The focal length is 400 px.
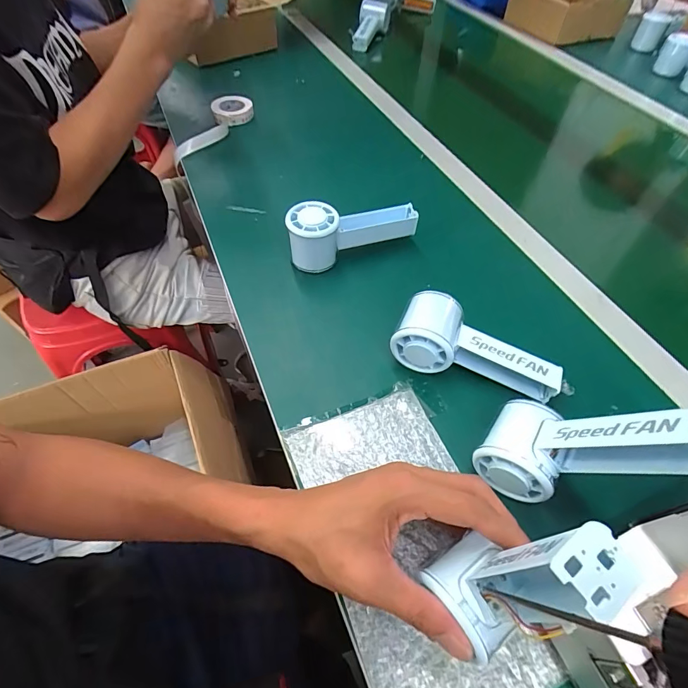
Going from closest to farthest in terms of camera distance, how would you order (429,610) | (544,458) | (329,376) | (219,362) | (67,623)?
(429,610) → (544,458) → (67,623) → (329,376) → (219,362)

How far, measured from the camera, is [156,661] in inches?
13.75

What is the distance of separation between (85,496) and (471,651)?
11.01 inches

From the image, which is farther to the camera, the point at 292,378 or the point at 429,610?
the point at 292,378

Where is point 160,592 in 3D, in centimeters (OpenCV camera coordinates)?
(-18.1, 24.5, 38.9)

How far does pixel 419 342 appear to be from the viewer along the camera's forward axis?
1.146 feet

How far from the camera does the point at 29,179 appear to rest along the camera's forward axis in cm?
40.0

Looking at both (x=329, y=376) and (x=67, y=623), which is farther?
(x=329, y=376)

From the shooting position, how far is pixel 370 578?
22.7 cm

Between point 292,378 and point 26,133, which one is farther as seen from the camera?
point 292,378

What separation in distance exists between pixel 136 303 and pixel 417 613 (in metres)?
0.659

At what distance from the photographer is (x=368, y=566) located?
230 millimetres

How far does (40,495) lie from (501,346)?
392 millimetres

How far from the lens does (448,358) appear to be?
355 mm

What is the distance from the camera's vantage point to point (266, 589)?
48.1cm

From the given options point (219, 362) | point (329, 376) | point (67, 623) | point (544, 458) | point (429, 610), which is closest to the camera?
point (429, 610)

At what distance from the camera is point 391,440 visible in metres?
0.338

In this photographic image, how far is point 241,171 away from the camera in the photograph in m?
0.624

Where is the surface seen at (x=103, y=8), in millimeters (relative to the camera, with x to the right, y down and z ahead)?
(-667, -930, 1098)

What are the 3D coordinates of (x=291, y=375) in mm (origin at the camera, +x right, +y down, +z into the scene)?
(-89, 53, 674)

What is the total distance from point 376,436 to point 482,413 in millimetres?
113

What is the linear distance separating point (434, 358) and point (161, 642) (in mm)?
359

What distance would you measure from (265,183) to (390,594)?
623mm
